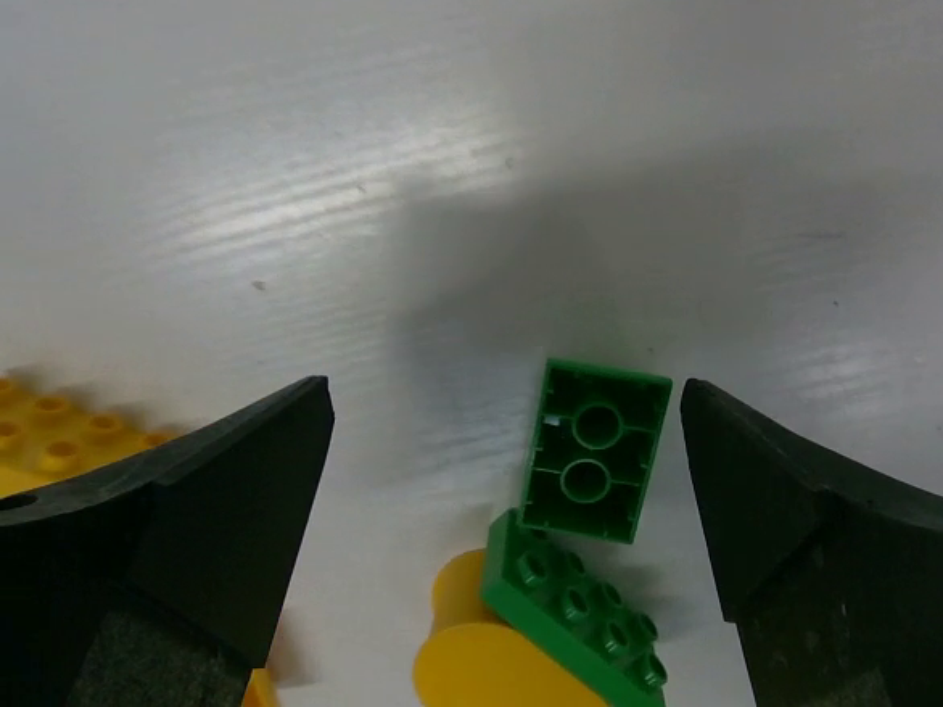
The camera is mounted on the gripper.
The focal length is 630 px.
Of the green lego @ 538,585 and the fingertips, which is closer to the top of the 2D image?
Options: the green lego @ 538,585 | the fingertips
the fingertips

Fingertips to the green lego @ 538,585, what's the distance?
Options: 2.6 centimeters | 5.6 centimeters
5.6 centimeters

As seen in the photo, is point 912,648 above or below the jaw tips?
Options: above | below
below

